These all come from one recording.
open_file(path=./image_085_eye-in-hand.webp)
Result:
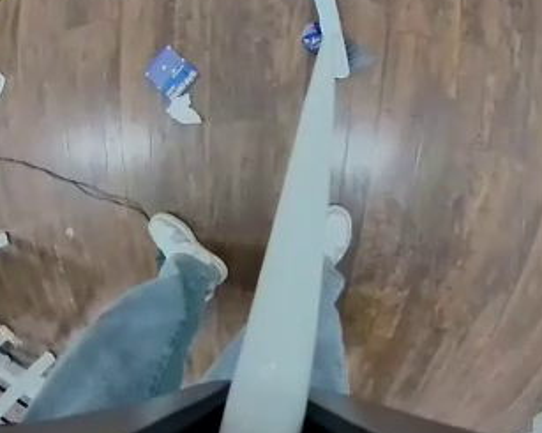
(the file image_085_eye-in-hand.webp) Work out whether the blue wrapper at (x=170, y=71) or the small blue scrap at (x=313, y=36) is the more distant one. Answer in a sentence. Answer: When the blue wrapper at (x=170, y=71) and the small blue scrap at (x=313, y=36) are compared by camera distance, the farther is the blue wrapper.
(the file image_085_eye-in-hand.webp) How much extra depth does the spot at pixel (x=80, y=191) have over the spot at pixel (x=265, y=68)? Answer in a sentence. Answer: The depth of the spot at pixel (x=80, y=191) minus the depth of the spot at pixel (x=265, y=68) comes out to 18.9 cm.
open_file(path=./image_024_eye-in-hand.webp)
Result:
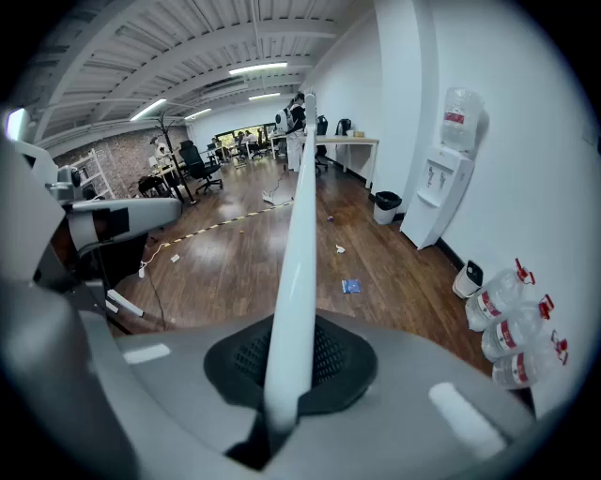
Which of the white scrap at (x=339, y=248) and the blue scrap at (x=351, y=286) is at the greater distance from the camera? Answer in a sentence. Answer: In this photo, of the white scrap at (x=339, y=248) and the blue scrap at (x=351, y=286), the more distant one is the white scrap.
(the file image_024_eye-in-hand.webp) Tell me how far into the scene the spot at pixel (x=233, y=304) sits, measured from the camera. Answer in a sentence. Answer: Looking through the camera, the spot at pixel (x=233, y=304) is about 89.2 cm away.
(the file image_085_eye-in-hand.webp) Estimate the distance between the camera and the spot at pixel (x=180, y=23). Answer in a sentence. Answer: The camera is separated from the spot at pixel (x=180, y=23) by 58.2 cm.
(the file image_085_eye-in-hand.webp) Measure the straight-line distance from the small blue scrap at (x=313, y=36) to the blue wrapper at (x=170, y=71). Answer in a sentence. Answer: From the small blue scrap at (x=313, y=36) to the blue wrapper at (x=170, y=71) it is 35.4 cm.
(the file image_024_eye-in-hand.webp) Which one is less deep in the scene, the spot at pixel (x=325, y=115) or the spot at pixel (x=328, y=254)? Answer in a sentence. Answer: Of the spot at pixel (x=325, y=115) and the spot at pixel (x=328, y=254), nearest the camera position is the spot at pixel (x=328, y=254).
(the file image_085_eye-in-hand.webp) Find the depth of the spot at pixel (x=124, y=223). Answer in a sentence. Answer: In camera coordinates, the spot at pixel (x=124, y=223) has a depth of 77.5 cm.
